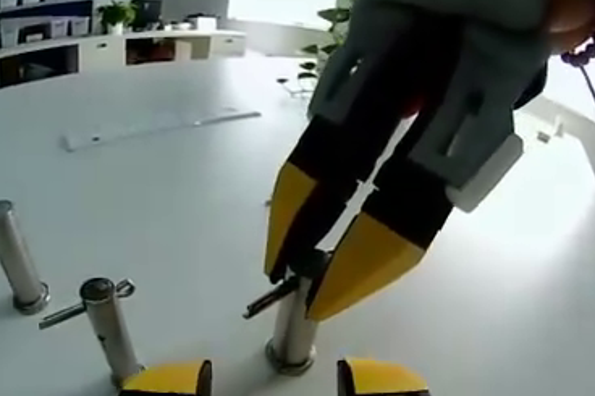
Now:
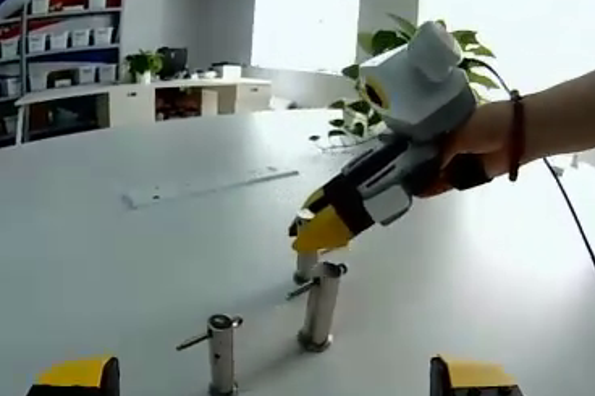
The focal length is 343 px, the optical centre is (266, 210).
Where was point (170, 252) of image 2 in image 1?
[102, 198]
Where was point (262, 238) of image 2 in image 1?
[210, 183]
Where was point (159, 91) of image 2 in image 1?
[130, 42]
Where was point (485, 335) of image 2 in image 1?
[478, 308]
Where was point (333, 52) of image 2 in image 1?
[312, 4]
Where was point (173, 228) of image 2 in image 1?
[111, 171]
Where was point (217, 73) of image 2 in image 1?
[191, 24]
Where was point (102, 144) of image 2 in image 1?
[60, 89]
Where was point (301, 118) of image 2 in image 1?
[271, 61]
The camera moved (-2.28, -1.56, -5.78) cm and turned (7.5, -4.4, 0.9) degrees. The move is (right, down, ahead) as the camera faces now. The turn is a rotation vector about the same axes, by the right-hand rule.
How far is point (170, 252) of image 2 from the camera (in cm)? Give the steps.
Same point in image 1: (102, 198)
Lens distortion: too large to triangulate
Estimated depth ≈ 34.0 cm
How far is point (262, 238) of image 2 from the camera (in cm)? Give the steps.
Same point in image 1: (210, 183)
Lens distortion: small
Without the rotation = (210, 183) rotated by (-7.5, 4.4, -0.9) degrees = (237, 229)
Parallax in x = 237 − 262 = -25 px
Pixels from centre = 237 − 266 = -29 px
Depth = (focal length × move right − pixels from centre × move ahead) ÷ parallax = (343 × (-2.28) − (-29) × (-5.78)) ÷ (-25) = (-782.04 − 167.62) ÷ (-25) = -949.66 ÷ (-25) = 38.0 cm
